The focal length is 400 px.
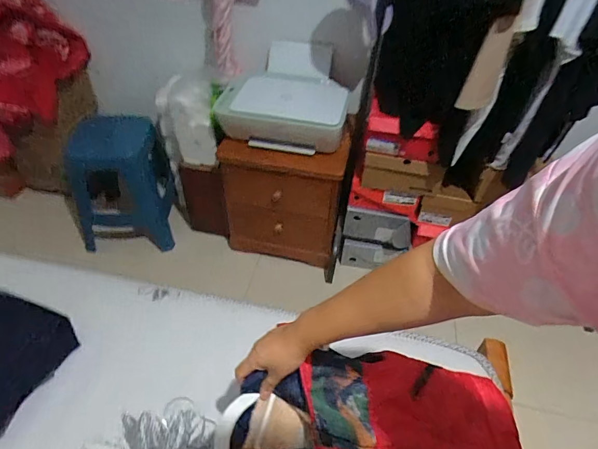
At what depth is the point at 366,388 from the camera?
0.627m

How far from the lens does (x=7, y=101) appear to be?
57.72 inches

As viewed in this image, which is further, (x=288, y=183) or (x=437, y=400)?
(x=288, y=183)

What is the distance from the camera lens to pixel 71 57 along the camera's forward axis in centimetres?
141.6

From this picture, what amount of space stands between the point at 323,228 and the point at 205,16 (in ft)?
2.584

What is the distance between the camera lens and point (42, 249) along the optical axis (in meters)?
1.802

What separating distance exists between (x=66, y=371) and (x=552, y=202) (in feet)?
2.887

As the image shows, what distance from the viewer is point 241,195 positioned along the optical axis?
1383 mm

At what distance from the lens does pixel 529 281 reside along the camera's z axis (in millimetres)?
338

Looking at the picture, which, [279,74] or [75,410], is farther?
[279,74]

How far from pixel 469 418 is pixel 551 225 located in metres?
0.521

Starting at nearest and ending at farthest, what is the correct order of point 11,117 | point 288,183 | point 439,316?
point 439,316, point 288,183, point 11,117

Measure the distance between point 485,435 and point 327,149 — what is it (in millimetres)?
893

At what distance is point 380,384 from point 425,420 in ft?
0.318

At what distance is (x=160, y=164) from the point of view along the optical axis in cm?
165.7

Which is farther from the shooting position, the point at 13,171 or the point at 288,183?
the point at 13,171

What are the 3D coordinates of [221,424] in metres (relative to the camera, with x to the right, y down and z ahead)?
(-0.113, 0.293, 0.581)

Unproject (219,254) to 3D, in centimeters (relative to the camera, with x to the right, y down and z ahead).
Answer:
(-35.0, 13.4, 175.0)

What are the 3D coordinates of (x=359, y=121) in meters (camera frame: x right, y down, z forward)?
(0.218, -0.371, 1.425)

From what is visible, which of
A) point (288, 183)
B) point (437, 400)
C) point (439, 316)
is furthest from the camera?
point (288, 183)

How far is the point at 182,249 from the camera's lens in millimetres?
1709

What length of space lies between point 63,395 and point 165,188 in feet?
3.640

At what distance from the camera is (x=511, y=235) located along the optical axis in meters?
0.332
